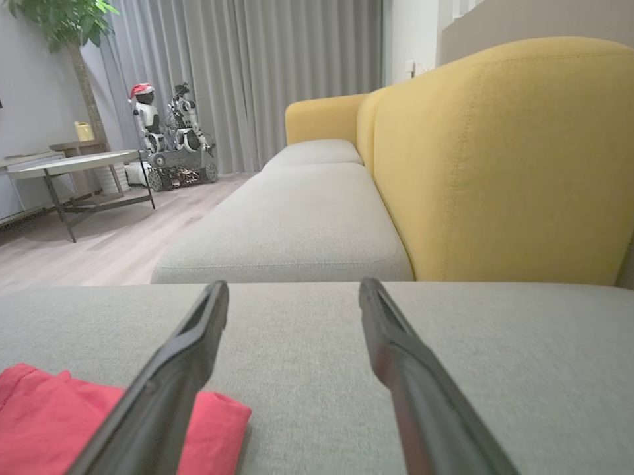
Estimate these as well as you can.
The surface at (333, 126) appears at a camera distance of 110.4 in.
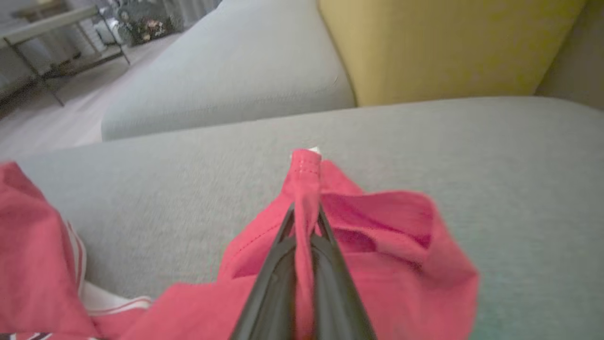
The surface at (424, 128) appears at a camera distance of 9.9 in.
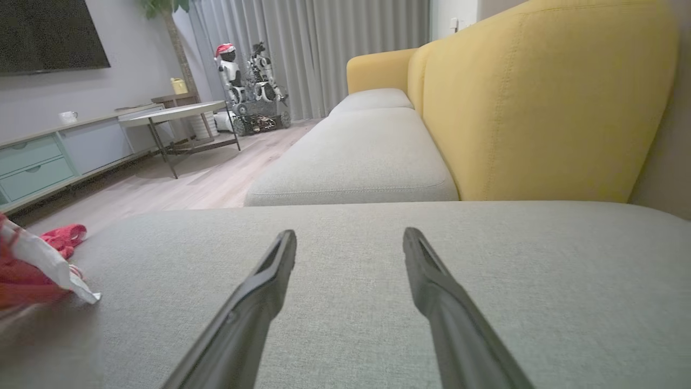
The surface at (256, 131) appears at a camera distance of 128.0 in.
